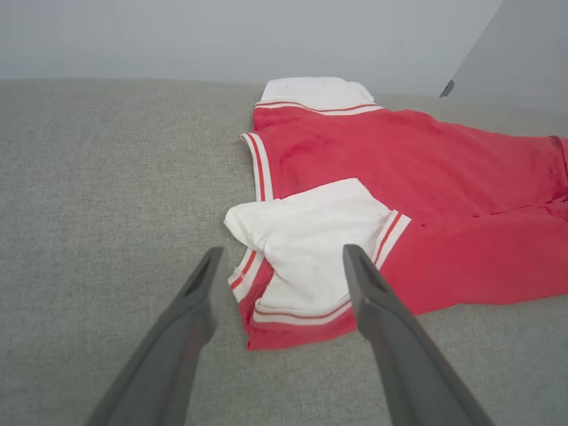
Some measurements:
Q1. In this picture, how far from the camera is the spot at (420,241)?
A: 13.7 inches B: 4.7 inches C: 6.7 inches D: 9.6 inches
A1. D

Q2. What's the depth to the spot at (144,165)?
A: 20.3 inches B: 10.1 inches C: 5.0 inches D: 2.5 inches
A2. B

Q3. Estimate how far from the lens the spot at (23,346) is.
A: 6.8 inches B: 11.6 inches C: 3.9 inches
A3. A

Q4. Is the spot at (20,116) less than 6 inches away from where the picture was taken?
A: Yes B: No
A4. B

